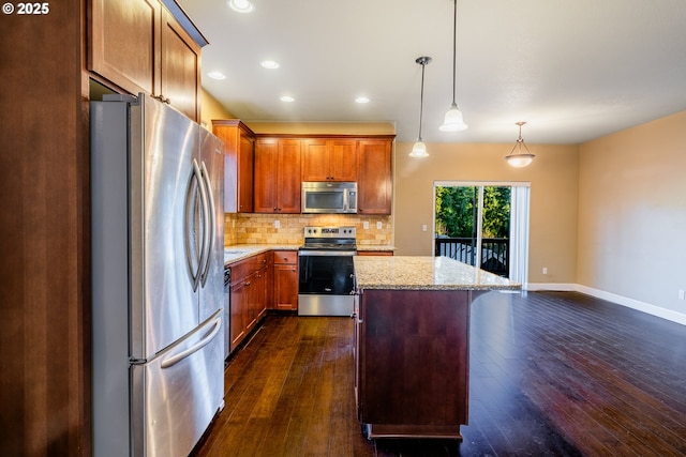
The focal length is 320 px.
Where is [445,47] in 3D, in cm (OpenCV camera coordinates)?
(84, -149, 264)

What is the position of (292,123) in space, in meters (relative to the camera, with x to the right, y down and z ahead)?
(-0.76, -1.57, 4.79)

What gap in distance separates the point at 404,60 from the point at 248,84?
1671 mm

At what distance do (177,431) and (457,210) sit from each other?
5.59 meters

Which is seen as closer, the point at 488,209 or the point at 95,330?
the point at 95,330

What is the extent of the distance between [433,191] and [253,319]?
154 inches

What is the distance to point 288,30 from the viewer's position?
8.02 feet

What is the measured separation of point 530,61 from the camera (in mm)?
2869

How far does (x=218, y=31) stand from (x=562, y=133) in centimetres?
518

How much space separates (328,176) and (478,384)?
305 cm

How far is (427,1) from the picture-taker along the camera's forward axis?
2088 mm

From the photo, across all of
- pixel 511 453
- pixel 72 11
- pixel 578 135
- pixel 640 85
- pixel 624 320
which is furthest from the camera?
pixel 578 135

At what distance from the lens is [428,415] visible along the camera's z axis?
181 cm

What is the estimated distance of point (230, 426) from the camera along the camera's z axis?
1.94 meters

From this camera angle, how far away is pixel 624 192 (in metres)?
4.87

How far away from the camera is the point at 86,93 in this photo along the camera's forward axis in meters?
1.23

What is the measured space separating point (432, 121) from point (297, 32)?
2.71 m

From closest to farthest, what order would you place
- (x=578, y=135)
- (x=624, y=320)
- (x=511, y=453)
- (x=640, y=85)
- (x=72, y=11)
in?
(x=72, y=11) < (x=511, y=453) < (x=640, y=85) < (x=624, y=320) < (x=578, y=135)

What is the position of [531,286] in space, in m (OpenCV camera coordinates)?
(3.44, 1.06, 5.85)

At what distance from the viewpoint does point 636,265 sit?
15.3ft

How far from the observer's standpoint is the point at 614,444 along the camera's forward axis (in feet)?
5.91

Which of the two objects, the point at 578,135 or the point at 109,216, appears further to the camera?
the point at 578,135

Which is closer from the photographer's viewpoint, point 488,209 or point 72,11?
point 72,11
